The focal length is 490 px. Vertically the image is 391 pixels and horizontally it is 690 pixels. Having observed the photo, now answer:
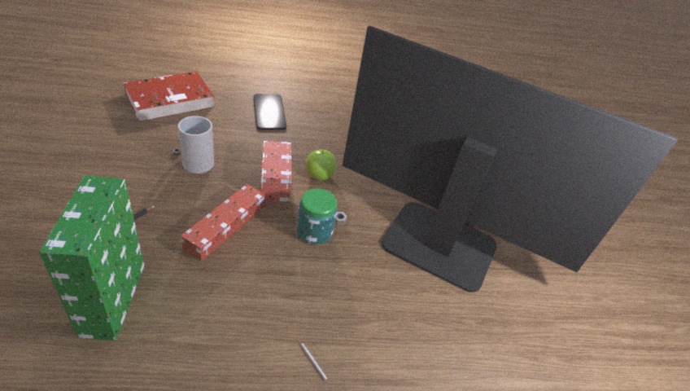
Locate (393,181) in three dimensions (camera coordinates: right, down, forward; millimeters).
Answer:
(99, -29, 995)

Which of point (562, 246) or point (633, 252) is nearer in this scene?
point (562, 246)

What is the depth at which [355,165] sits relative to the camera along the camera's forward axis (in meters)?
1.020

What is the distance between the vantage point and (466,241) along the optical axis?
1.048 meters

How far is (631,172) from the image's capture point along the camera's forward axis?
2.481 feet

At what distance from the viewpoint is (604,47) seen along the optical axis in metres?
1.957

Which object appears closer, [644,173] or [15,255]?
[644,173]

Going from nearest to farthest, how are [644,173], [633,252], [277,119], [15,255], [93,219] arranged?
[93,219] → [644,173] → [15,255] → [633,252] → [277,119]

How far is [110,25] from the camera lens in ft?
4.986

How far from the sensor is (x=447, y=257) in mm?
1006

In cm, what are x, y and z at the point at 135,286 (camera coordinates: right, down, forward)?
(-37.0, 16.0, 85.7)

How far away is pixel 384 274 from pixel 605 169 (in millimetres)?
435

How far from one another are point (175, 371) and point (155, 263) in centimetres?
22.3

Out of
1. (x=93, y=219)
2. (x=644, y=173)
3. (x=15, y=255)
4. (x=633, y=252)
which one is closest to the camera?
(x=93, y=219)

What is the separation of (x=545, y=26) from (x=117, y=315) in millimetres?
1956

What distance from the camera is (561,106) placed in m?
0.749

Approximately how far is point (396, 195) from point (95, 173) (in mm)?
668

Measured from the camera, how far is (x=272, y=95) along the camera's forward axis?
1351 millimetres

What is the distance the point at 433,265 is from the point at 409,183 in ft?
0.569

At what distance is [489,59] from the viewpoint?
1.727 m

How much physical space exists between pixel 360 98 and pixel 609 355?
665mm

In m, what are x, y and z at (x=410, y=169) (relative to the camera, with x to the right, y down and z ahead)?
(0.129, -0.052, 0.956)
